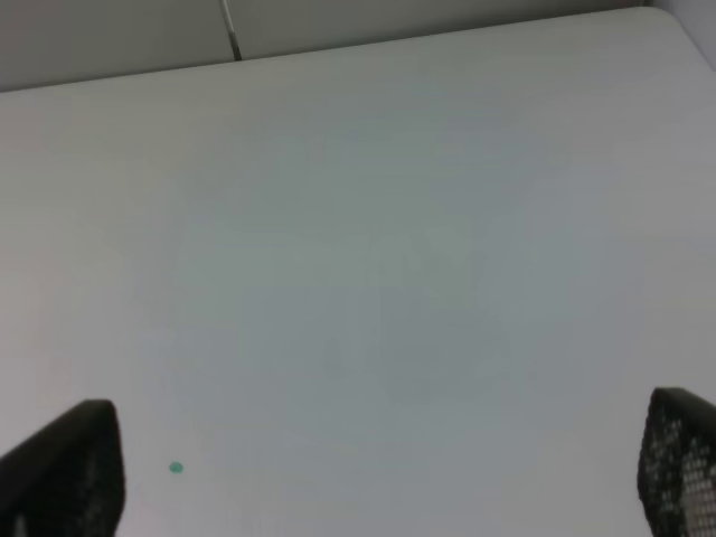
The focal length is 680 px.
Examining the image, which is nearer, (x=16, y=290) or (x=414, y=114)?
(x=16, y=290)

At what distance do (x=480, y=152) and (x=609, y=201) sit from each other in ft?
0.353

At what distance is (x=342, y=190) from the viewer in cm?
53.5

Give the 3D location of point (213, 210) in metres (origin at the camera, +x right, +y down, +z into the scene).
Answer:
(-0.116, -0.047, 0.532)

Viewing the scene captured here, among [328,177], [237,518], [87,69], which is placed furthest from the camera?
[87,69]

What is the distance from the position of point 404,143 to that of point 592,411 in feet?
0.884

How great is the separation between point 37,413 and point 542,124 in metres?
0.432

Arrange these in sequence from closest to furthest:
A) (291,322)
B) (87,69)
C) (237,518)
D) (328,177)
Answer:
(237,518)
(291,322)
(328,177)
(87,69)

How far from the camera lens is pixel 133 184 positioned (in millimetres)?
558

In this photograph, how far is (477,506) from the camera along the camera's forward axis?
1.212 feet

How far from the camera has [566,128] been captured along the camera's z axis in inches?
22.13

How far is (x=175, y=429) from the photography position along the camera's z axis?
413mm

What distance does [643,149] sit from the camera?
0.538m

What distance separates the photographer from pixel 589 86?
59.5 cm

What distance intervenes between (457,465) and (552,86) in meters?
0.363

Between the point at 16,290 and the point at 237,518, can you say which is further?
the point at 16,290

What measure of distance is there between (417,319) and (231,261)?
146mm

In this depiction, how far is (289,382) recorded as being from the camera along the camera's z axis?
16.84 inches

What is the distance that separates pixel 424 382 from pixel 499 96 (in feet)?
0.963

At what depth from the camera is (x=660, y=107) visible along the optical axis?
569 millimetres

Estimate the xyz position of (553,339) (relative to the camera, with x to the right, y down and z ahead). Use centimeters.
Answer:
(12.1, 4.4, 43.3)

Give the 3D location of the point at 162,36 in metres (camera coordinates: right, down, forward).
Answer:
(-0.185, -0.219, 0.641)
